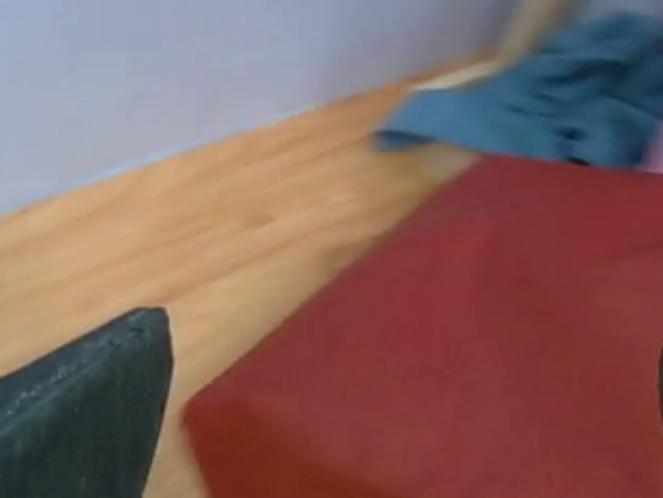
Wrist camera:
* **further back: the spot at (340, 69) or the spot at (406, 447):** spot at (340, 69)
* **further back: the spot at (7, 138) or the blue-grey cloth @ (563, 93):** blue-grey cloth @ (563, 93)
* **further back: the spot at (288, 342) or the spot at (391, 110):** spot at (391, 110)
* **further back: the spot at (1, 359) or the spot at (395, 63):** spot at (395, 63)
* **the blue-grey cloth @ (563, 93) → the spot at (340, 69) length (cm):** 20.6
